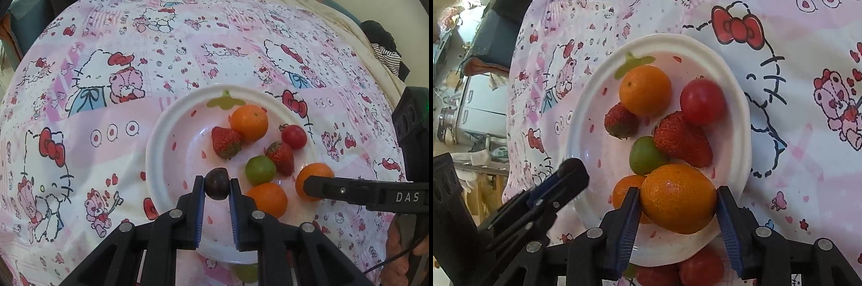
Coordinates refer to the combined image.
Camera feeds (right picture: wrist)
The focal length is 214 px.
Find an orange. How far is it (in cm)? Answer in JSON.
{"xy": [678, 197], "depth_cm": 10.8}
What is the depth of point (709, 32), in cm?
15.3
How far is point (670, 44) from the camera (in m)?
0.17
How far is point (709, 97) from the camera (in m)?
0.13
